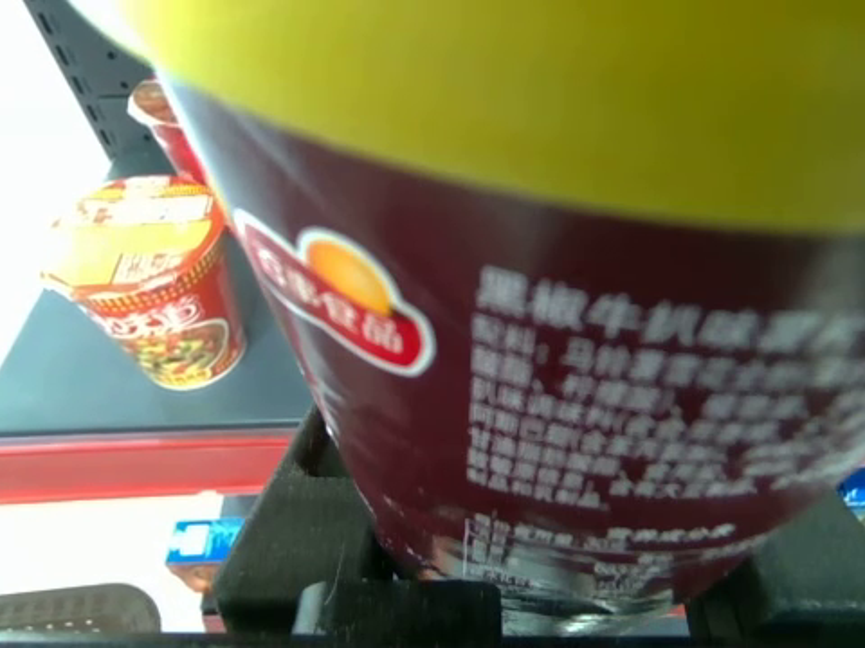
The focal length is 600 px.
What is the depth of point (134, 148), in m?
0.505
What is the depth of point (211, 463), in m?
0.349
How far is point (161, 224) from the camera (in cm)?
30.6
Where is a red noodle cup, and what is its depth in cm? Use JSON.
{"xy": [137, 263], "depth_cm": 28.8}
